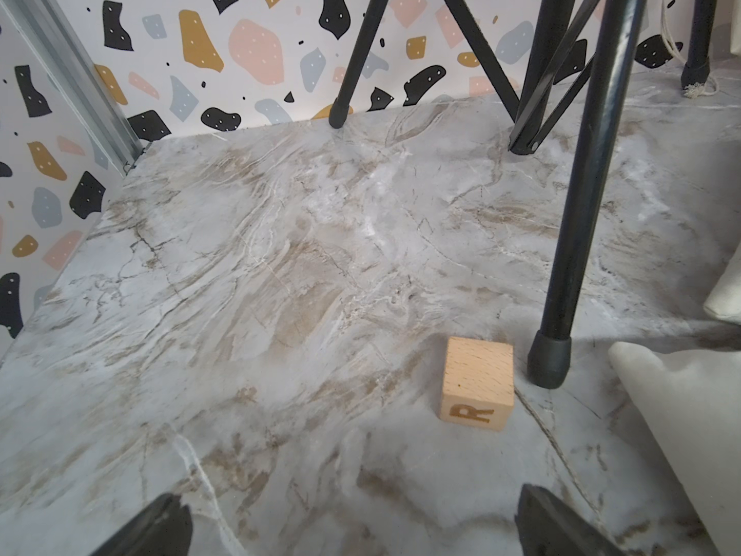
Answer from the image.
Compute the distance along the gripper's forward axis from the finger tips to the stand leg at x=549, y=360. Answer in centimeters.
About 7.2 centimeters
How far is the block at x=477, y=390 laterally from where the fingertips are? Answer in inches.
Right 2.2 inches
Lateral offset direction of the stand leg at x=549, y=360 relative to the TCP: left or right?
Right
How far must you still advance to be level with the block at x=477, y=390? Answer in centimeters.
About 5.9 centimeters
